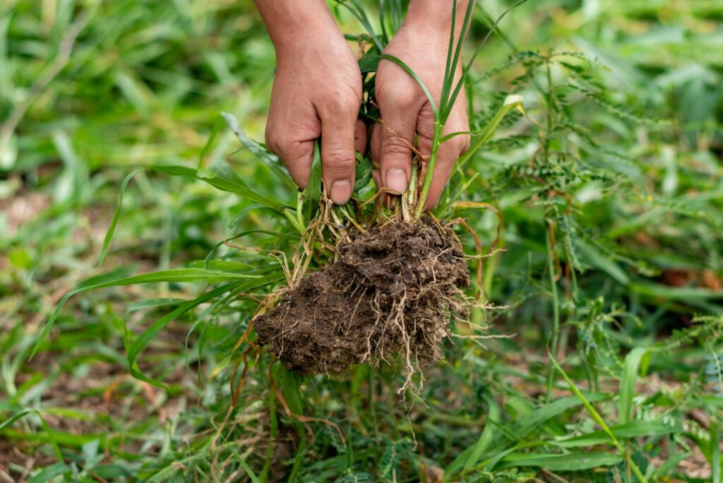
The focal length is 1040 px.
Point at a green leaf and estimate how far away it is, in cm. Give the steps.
Position in the image: (142, 279)
Endpoints: (45, 325), (255, 275)
Size in pixels = sqrt((255 - 45)^2 + (325 - 275)^2) = 216 px
Real size ≈ 16.7 cm
Depth = focal length * real size / size in pixels = 1040 * 16.7 / 216 = 80.4 cm
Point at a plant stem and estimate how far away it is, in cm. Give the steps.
Position in the image: (554, 307)
Endpoints: (548, 222), (550, 398)
Size in pixels = sqrt((550 - 548)^2 + (398 - 222)^2) = 176 px
Real size ≈ 15.6 cm
Depth = focal length * real size / size in pixels = 1040 * 15.6 / 176 = 92.2 cm
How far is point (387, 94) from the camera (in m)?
0.814
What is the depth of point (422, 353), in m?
0.823
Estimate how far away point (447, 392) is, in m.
0.999
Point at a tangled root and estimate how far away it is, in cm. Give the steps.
Position in the image: (372, 302)
Endpoints: (270, 350), (463, 259)
Size in pixels = sqrt((463 - 270)^2 + (350 - 259)^2) = 213 px
Real size ≈ 16.6 cm
Depth = focal length * real size / size in pixels = 1040 * 16.6 / 213 = 81.1 cm
